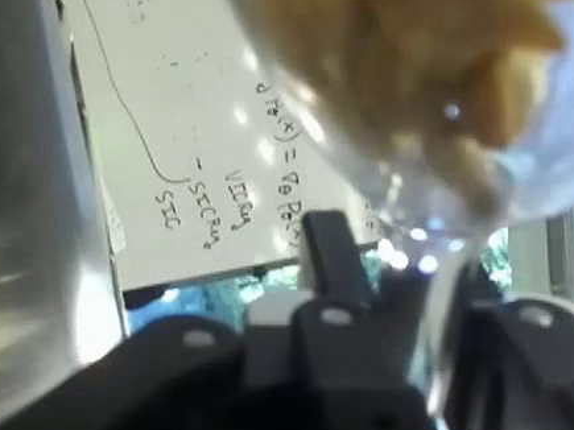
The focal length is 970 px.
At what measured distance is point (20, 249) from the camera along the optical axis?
22.0cm

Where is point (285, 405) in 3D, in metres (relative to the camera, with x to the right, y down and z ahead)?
(0.000, 0.024, 0.124)

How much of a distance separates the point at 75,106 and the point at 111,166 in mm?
774

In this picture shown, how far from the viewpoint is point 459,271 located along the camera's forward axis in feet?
0.477

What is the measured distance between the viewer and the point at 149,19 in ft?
3.286

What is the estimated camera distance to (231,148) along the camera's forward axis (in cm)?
104.8

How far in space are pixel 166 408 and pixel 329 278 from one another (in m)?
0.045

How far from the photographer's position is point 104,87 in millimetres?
1005

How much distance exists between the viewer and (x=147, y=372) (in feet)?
0.370

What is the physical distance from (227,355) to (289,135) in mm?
947

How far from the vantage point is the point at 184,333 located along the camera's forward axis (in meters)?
0.121

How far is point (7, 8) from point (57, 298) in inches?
2.70

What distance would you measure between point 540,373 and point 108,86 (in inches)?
36.62

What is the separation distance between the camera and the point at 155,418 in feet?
0.349

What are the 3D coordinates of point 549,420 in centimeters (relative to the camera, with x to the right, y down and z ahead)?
(2.8, 2.2, 10.8)

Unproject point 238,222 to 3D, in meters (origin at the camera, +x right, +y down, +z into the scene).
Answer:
(-0.055, 0.008, 1.069)

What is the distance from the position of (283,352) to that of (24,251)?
11.0 cm

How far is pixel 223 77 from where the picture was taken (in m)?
1.030
